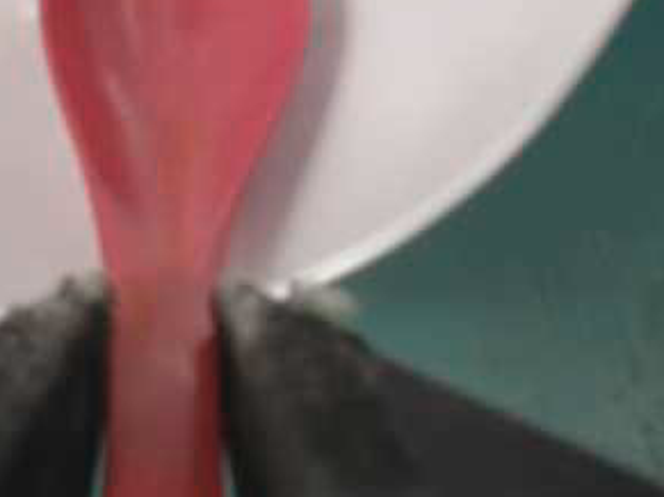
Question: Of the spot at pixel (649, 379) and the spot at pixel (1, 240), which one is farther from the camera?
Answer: the spot at pixel (649, 379)

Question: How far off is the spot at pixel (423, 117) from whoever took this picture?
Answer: 0.201 meters

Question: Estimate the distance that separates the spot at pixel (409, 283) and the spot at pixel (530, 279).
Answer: 0.021 meters

